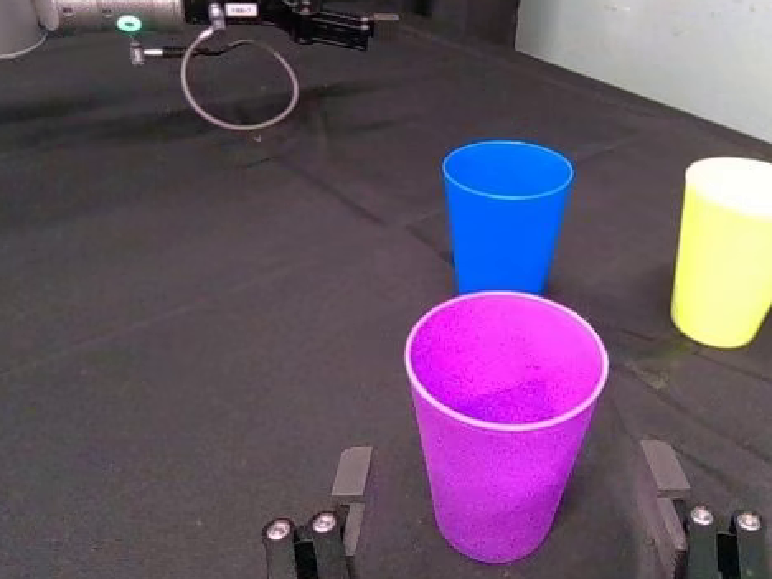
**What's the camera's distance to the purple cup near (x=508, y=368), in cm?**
24.7 cm

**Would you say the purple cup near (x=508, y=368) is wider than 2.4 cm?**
Yes

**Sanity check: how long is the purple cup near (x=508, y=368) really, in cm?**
9.1 cm

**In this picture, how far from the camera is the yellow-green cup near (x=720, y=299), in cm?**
31.4 cm

